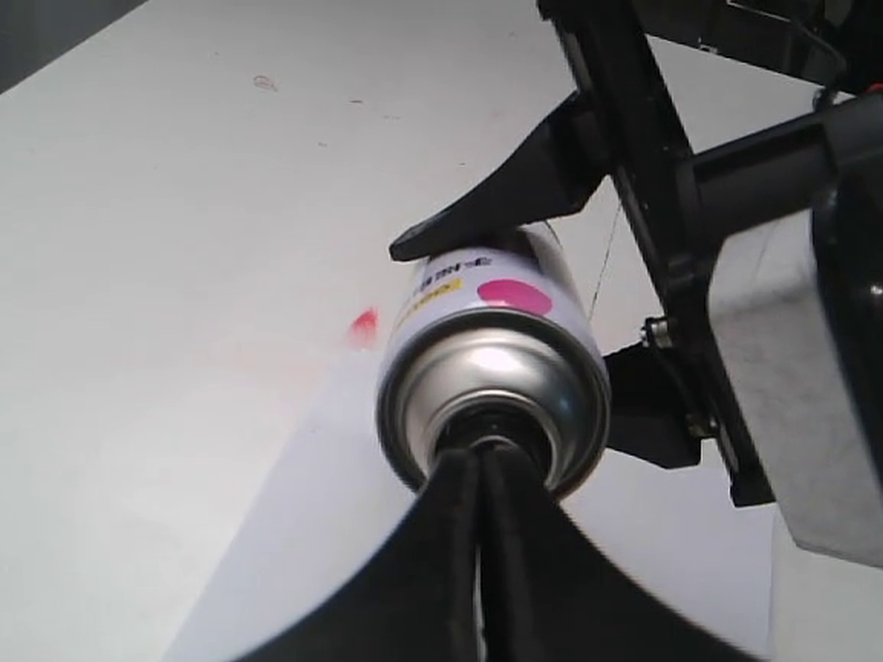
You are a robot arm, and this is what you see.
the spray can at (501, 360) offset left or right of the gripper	right 0.4 cm
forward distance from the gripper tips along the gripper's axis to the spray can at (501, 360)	4.4 cm
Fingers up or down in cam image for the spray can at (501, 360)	up
